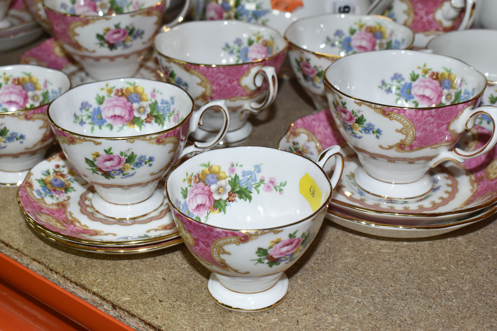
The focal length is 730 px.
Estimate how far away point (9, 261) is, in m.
0.436
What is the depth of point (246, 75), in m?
0.500
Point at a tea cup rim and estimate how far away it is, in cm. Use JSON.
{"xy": [262, 229], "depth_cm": 36.0}
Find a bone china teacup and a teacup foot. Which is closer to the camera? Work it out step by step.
Bone china teacup: at (126, 136), depth ≈ 45.6 cm
Teacup foot: at (248, 298), depth ≈ 39.8 cm
Comparison: 39.8 < 45.6
Closer: teacup foot
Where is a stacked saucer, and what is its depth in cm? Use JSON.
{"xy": [81, 221], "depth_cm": 44.7}
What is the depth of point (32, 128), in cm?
47.7
